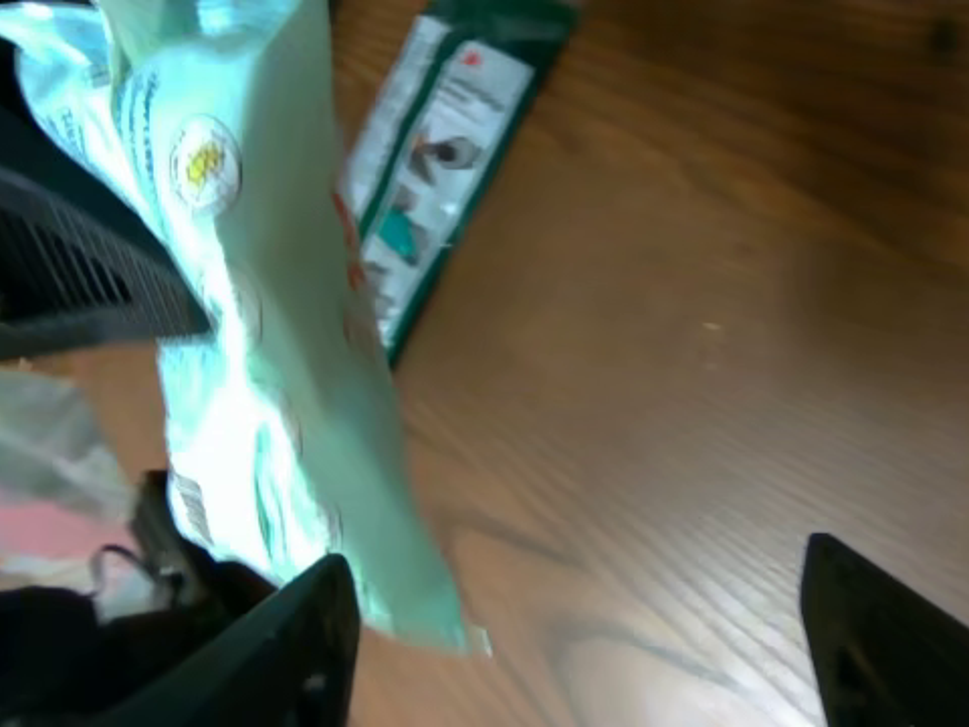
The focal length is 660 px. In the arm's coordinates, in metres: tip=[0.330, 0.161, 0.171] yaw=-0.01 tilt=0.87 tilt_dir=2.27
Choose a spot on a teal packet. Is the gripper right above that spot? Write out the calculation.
Teal packet: pixel (481, 49)
Spot straight below the gripper: (866, 535)
Gap right in the picture: about -0.189 m
Gap up in the picture: about 0.269 m
Picture right, in the arm's axes = (cos(yaw), sin(yaw)) = (cos(-0.01), sin(-0.01)) = (1.000, -0.010)
Picture up, in the arm's axes = (-sin(yaw), cos(yaw)) = (0.010, 1.000)
Move = gap right * picture right + gap up * picture up = -0.189 * (1.000, -0.010) + 0.269 * (0.010, 1.000) = (-0.186, 0.271) m
New position = tip + move = (0.330, 0.161) + (-0.186, 0.271) = (0.144, 0.432) m
Distance to move = sqrt((-0.186)^2 + 0.271^2) = 0.329 m
Lined up (within 0.02 m)? 0.329 >= 0.02, so no
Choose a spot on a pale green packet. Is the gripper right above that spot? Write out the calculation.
Pale green packet: pixel (194, 120)
Spot straight below the gripper: (866, 535)
Gap right in the picture: about -0.044 m
Gap up in the picture: about 0.073 m
Picture right, in the arm's axes = (cos(yaw), sin(yaw)) = (cos(-0.01), sin(-0.01)) = (1.000, -0.010)
Picture up, in the arm's axes = (-sin(yaw), cos(yaw)) = (0.010, 1.000)
Move = gap right * picture right + gap up * picture up = -0.044 * (1.000, -0.010) + 0.073 * (0.010, 1.000) = (-0.043, 0.073) m
New position = tip + move = (0.330, 0.161) + (-0.043, 0.073) = (0.287, 0.234) m
Distance to move = sqrt((-0.043)^2 + 0.073^2) = 0.085 m
Lined up (within 0.02 m)? 0.085 >= 0.02, so no
